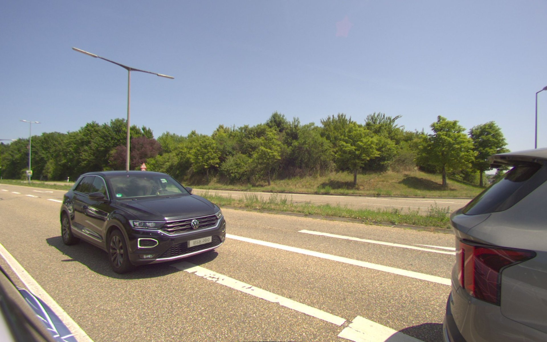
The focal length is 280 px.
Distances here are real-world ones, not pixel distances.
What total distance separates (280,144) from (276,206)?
22634mm

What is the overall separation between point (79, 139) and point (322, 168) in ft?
184

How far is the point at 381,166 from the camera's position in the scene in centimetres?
3285

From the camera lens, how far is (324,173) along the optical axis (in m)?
32.2

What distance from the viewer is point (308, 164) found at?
109ft

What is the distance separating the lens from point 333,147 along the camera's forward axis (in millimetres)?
35487

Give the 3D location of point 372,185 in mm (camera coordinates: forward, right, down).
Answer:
(28649, 10389, 1513)

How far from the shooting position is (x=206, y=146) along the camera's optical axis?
36667 mm

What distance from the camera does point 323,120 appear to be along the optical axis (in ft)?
117

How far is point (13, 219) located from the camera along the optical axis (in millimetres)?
9438

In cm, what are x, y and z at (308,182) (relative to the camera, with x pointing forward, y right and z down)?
(3102, 423, 130)

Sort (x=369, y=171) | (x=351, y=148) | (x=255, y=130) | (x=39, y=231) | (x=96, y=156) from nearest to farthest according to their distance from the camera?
1. (x=39, y=231)
2. (x=351, y=148)
3. (x=369, y=171)
4. (x=255, y=130)
5. (x=96, y=156)

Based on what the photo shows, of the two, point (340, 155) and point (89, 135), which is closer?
point (340, 155)

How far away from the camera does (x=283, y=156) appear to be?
3264 centimetres

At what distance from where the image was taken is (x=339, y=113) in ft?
119

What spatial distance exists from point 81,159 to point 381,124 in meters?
60.8

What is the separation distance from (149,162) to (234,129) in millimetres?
16915

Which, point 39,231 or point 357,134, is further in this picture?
point 357,134

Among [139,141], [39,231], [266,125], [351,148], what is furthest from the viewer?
[139,141]

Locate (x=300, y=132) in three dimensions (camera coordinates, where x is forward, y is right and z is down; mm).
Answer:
(35428, 3854, -4487)

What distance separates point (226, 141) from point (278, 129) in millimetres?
8255

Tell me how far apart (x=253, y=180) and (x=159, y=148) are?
86.4ft
